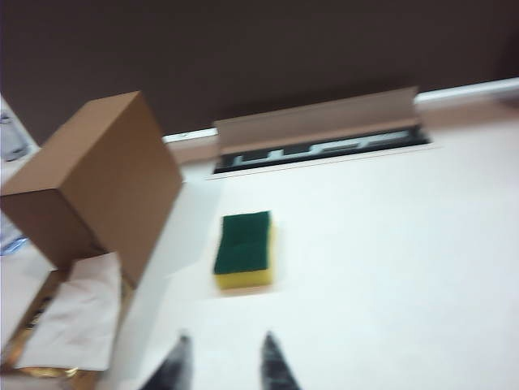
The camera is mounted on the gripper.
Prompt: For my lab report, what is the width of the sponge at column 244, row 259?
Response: 7 centimetres

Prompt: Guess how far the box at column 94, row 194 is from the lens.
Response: 43 centimetres

